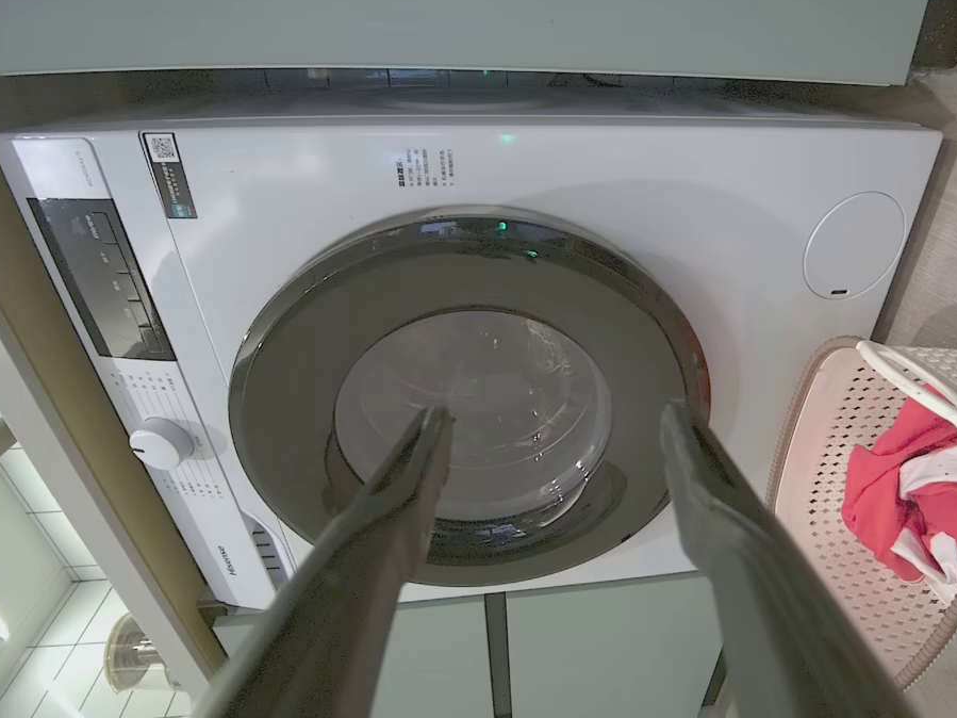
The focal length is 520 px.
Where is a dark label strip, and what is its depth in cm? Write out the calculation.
Pixel: (167, 173)
Edge pixels: (156, 133), (184, 219)
Apparent size = √((184 − 156)² + (219 − 133)²) = 90 px
Actual size ≈ 6.9 cm
Depth = focal length × actual size ÷ apparent size = 520 × 6.9 ÷ 90 = 39.9 cm
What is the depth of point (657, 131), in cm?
44.7
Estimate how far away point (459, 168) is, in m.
0.43
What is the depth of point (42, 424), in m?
0.48
